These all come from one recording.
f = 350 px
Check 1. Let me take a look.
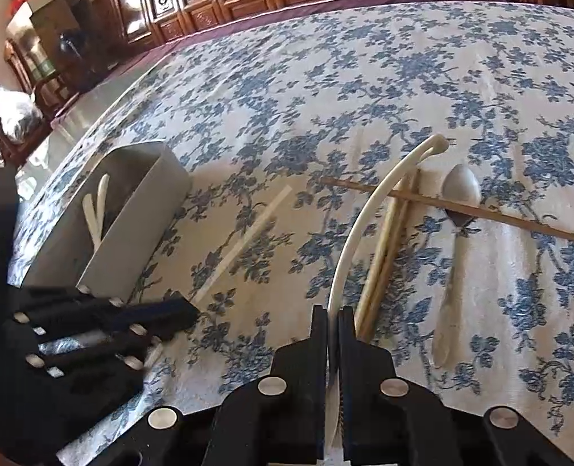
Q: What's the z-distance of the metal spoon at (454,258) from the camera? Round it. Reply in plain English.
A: I'd estimate 8 inches.
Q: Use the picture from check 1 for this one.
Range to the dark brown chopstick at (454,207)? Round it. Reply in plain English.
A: Around 9 inches.
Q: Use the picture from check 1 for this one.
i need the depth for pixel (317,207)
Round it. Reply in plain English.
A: I'd say 11 inches.
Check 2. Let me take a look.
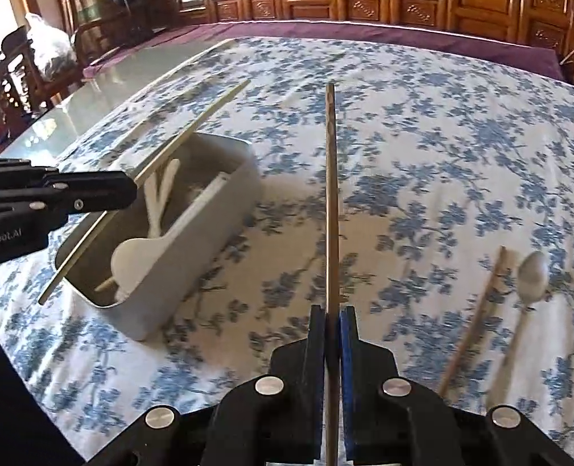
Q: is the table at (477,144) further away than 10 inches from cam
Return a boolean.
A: true
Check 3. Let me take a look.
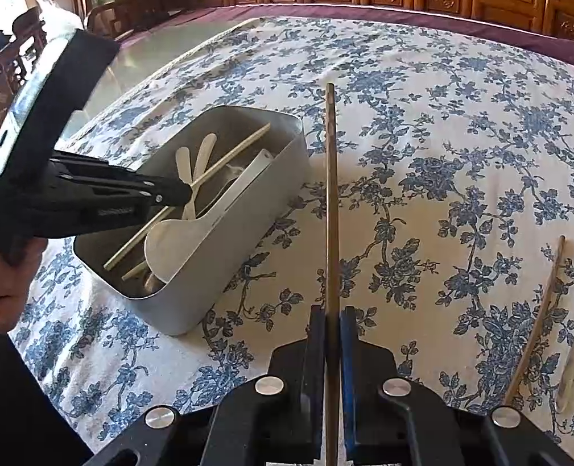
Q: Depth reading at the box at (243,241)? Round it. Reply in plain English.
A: Somewhere near 10 inches.
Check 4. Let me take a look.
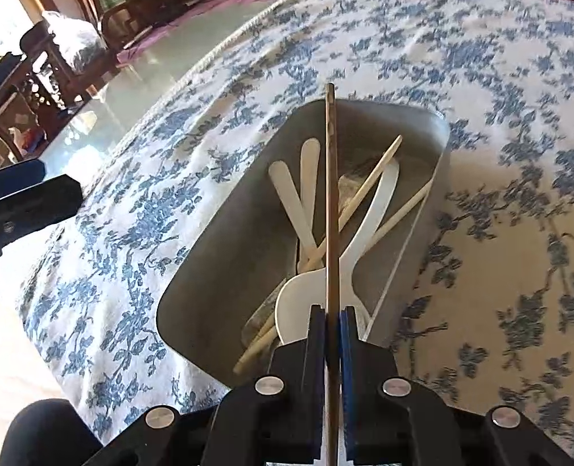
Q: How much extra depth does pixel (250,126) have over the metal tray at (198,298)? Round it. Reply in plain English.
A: My estimate is 6 inches.
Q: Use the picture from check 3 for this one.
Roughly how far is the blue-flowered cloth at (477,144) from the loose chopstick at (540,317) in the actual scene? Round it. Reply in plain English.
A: About 8 inches.
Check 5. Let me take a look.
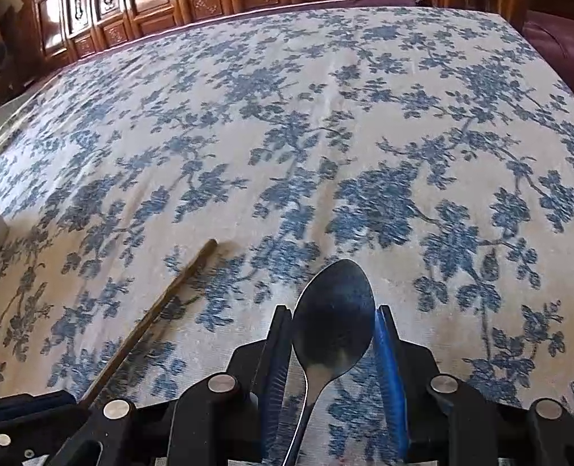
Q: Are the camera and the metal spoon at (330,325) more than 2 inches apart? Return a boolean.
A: true
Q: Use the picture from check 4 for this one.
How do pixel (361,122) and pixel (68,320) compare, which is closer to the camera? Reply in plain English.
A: Pixel (361,122) is closest.
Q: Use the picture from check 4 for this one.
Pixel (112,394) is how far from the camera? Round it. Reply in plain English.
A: Approximately 9 inches.
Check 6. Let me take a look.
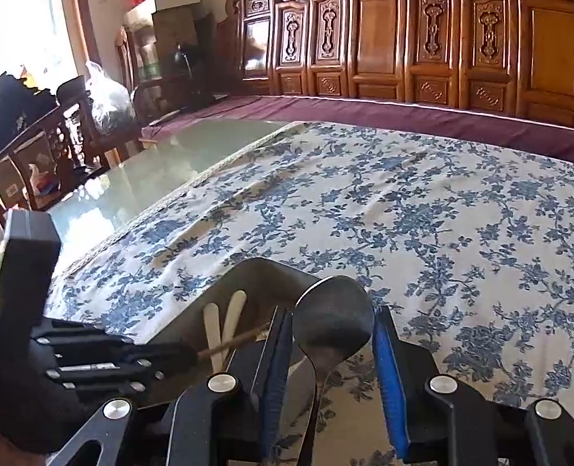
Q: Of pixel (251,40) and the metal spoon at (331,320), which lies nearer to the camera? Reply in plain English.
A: The metal spoon at (331,320) is closer to the camera.
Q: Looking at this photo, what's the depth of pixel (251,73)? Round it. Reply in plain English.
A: It's 71 inches away.
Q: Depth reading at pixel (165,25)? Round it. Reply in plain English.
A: Roughly 67 inches from the viewpoint.
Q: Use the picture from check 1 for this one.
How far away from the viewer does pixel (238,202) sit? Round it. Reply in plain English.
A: 12 inches.
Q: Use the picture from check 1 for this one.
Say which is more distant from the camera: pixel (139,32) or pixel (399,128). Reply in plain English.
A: Pixel (139,32).
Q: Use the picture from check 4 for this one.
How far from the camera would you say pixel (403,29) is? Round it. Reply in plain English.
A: About 16 inches from the camera.
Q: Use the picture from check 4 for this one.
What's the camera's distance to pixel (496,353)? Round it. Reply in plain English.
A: That's 6 inches.
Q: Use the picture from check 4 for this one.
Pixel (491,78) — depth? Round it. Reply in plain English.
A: It's roughly 11 inches from the lens.
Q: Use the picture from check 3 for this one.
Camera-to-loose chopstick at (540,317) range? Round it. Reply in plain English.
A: The loose chopstick at (540,317) sits about 8 inches away.
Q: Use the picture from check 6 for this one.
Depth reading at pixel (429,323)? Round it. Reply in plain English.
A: Roughly 12 inches from the viewpoint.
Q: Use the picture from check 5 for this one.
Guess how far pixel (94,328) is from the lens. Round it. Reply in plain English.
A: Roughly 7 inches from the viewpoint.
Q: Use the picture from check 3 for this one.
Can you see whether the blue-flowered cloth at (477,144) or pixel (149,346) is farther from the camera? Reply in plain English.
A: Probably the blue-flowered cloth at (477,144).
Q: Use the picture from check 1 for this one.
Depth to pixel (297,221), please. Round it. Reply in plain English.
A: 11 inches.
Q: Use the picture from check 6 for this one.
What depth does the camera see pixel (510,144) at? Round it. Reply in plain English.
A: Roughly 32 inches from the viewpoint.
